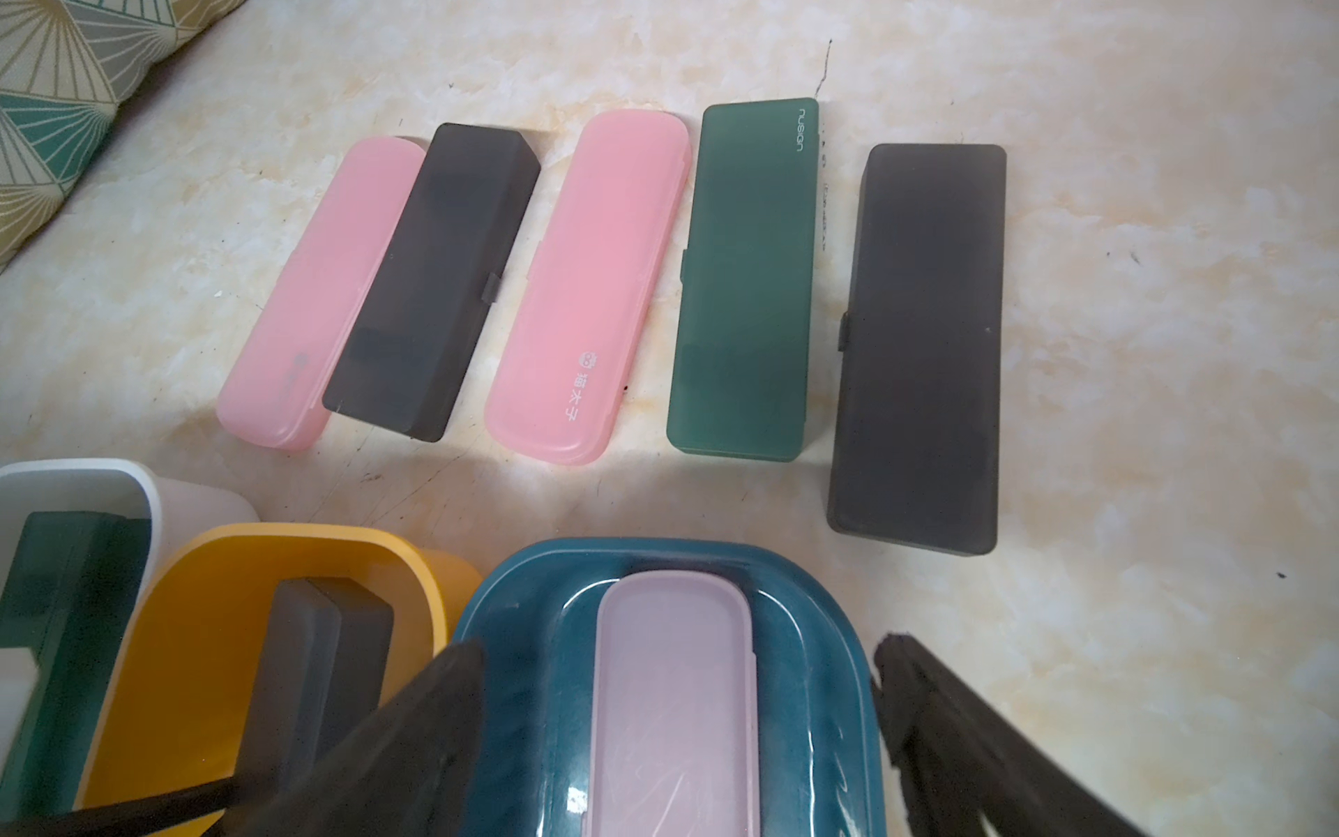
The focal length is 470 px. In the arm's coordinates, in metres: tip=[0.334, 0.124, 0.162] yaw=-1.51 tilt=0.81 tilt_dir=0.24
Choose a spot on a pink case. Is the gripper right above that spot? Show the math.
Pink case: at (555, 396)
Spot straight below the gripper: (736, 629)
Gap right in the picture ≈ -0.099 m
Gap up in the picture ≈ 0.114 m
Picture right, in the arm's axes = (cos(yaw), sin(yaw)) = (cos(-1.51), sin(-1.51)) = (0.061, -0.998)
Picture up, in the arm's axes = (-sin(yaw), cos(yaw)) = (0.998, 0.061)
Move = gap right * picture right + gap up * picture up = -0.099 * (0.061, -0.998) + 0.114 * (0.998, 0.061) = (0.108, 0.106) m
Target = tip + move = (0.334, 0.124) + (0.108, 0.106) = (0.442, 0.230) m
Length of the move = sqrt(0.108^2 + 0.106^2) = 0.151 m
Lined up (within 0.02 m)? 0.151 >= 0.02, so no
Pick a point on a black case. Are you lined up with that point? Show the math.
Black case: at (402, 364)
Spot straight below the gripper: (736, 629)
Gap right in the picture ≈ -0.201 m
Gap up in the picture ≈ 0.138 m
Picture right, in the arm's axes = (cos(yaw), sin(yaw)) = (cos(-1.51), sin(-1.51)) = (0.061, -0.998)
Picture up, in the arm's axes = (-sin(yaw), cos(yaw)) = (0.998, 0.061)
Move = gap right * picture right + gap up * picture up = -0.201 * (0.061, -0.998) + 0.138 * (0.998, 0.061) = (0.125, 0.209) m
Target = tip + move = (0.334, 0.124) + (0.125, 0.209) = (0.459, 0.333) m
Length of the move = sqrt(0.125^2 + 0.209^2) = 0.244 m
Lined up (within 0.02 m)? 0.244 >= 0.02, so no
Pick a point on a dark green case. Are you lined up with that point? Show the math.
Dark green case: at (741, 353)
Spot straight below the gripper: (736, 629)
Gap right in the picture ≈ 0.009 m
Gap up in the picture ≈ 0.129 m
Picture right, in the arm's axes = (cos(yaw), sin(yaw)) = (cos(-1.51), sin(-1.51)) = (0.061, -0.998)
Picture up, in the arm's axes = (-sin(yaw), cos(yaw)) = (0.998, 0.061)
Move = gap right * picture right + gap up * picture up = 0.009 * (0.061, -0.998) + 0.129 * (0.998, 0.061) = (0.129, -0.001) m
Target = tip + move = (0.334, 0.124) + (0.129, -0.001) = (0.463, 0.123) m
Length of the move = sqrt(0.129^2 + (-0.001)^2) = 0.129 m
Lined up (within 0.02 m)? 0.129 >= 0.02, so no
